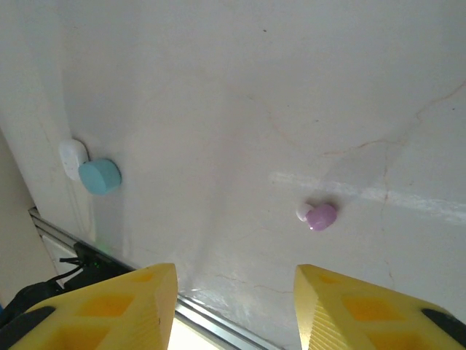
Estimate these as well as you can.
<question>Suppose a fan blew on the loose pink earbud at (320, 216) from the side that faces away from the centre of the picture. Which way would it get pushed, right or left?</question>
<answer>Left.</answer>
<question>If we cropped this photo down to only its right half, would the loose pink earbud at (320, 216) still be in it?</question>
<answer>Yes.</answer>
